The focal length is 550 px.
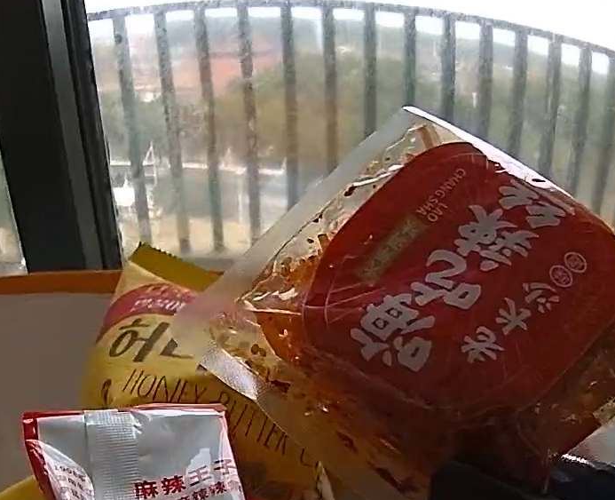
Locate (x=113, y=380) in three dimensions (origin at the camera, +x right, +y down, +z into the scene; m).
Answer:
(-0.063, 0.042, 0.167)

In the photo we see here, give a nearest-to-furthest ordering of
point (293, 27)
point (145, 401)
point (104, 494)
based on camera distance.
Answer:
point (104, 494), point (145, 401), point (293, 27)

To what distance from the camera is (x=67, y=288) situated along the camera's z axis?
0.25 meters

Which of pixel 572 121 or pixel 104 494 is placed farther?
pixel 572 121

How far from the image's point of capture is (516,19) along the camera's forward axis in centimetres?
50.6

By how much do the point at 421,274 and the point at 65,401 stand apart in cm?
23.8

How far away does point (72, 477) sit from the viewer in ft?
0.36

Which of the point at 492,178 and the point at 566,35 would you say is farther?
the point at 566,35

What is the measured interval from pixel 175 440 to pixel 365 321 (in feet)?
0.18

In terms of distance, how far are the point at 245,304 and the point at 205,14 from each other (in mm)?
442

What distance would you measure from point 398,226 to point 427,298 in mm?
21

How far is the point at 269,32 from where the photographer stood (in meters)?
0.51

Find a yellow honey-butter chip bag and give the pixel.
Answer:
(153,352)

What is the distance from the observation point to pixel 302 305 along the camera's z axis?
0.13 m

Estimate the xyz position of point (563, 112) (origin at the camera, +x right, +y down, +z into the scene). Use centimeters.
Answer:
(28.6, -16.3, 54.7)

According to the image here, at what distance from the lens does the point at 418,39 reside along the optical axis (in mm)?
518

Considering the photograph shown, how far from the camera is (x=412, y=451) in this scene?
0.379 ft

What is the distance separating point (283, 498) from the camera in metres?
0.14
